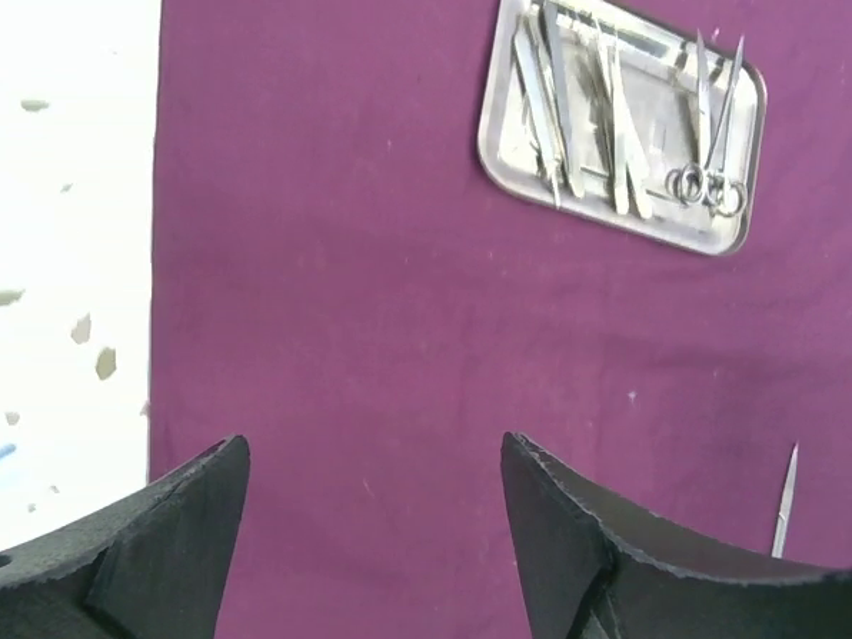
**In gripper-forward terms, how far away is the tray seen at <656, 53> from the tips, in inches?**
14.7 inches

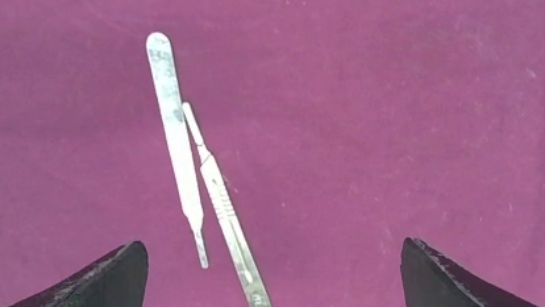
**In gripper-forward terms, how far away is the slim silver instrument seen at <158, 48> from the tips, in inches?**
4.7 inches

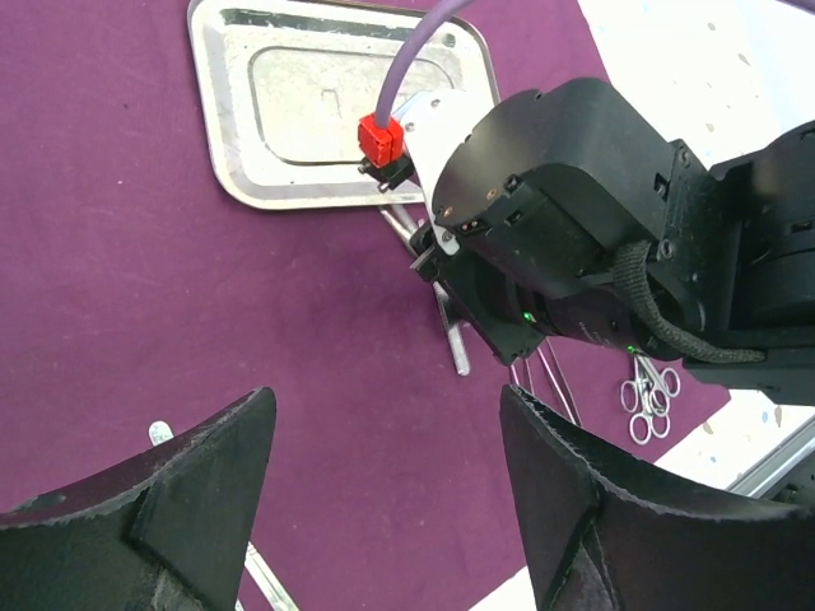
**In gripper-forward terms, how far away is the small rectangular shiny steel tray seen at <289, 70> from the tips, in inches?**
11.6 inches

